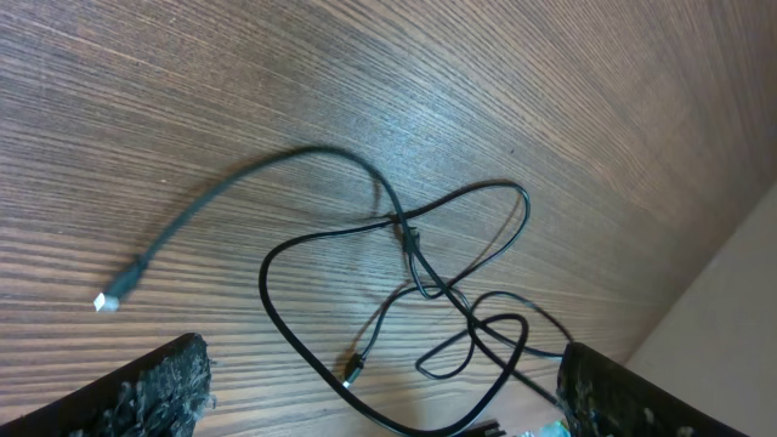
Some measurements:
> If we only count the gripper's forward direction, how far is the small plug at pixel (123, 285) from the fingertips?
Something like 75 mm.
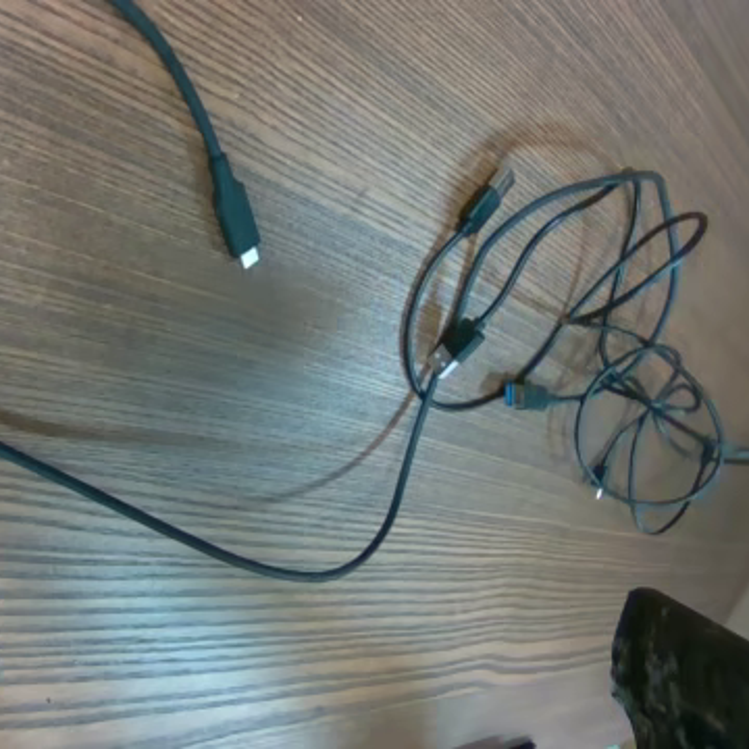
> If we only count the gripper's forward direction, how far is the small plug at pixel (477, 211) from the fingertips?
Something like 223 mm.
